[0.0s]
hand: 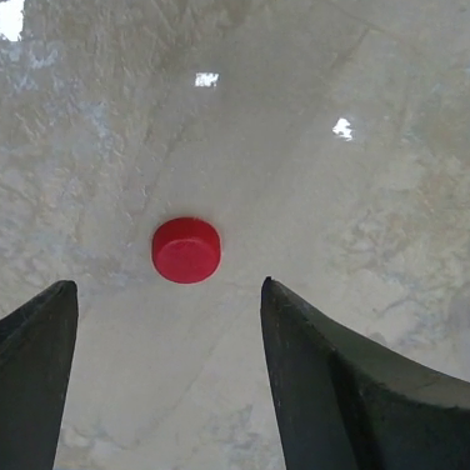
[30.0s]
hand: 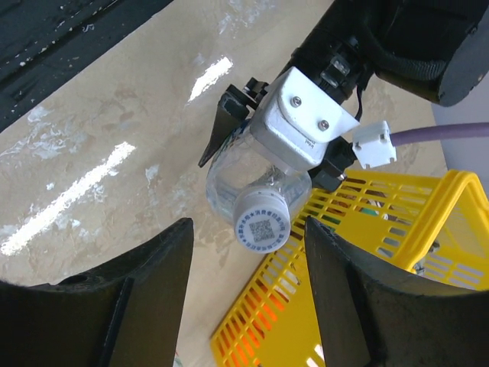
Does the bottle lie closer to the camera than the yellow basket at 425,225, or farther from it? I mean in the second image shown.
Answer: closer
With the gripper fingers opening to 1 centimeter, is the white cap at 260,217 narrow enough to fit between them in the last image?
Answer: No
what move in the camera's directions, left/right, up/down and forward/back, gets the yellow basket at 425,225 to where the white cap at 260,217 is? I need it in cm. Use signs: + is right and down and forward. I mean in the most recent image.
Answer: [-19.3, -2.7, -18.4]
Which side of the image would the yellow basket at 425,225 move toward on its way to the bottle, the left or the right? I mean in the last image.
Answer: left
